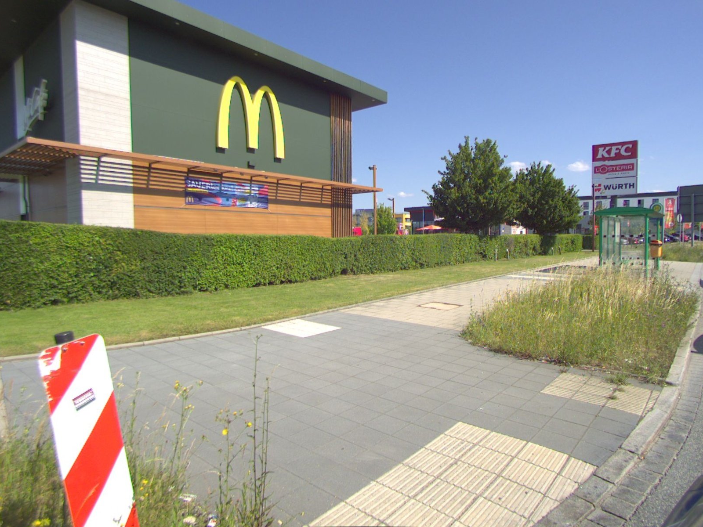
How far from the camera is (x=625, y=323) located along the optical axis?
658 centimetres

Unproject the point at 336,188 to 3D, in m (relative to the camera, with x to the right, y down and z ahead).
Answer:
(-0.76, -3.83, 23.13)

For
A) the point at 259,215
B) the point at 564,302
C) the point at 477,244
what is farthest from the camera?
the point at 477,244

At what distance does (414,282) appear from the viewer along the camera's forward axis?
13342 mm

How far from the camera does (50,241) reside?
897 cm

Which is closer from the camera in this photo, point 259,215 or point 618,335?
point 618,335

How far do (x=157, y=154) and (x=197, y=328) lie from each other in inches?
449

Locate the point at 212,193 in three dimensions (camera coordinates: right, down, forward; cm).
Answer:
(-560, -271, 1776)

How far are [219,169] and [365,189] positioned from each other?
905 centimetres

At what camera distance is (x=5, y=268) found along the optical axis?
28.4ft

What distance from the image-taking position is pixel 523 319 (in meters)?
6.56

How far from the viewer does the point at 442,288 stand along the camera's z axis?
40.2ft

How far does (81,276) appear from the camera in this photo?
30.9ft

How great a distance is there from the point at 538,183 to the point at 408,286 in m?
22.6

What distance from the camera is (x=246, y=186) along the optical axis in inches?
748

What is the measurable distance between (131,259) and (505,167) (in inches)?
779

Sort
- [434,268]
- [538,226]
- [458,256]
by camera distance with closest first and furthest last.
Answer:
1. [434,268]
2. [458,256]
3. [538,226]

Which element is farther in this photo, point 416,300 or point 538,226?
point 538,226

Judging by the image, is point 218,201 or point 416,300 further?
point 218,201

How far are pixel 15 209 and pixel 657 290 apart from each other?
79.7 feet

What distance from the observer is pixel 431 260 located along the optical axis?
61.9 feet

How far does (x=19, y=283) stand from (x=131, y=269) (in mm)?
2013

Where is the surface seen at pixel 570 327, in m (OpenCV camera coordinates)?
(2.97, 0.84, 5.84)
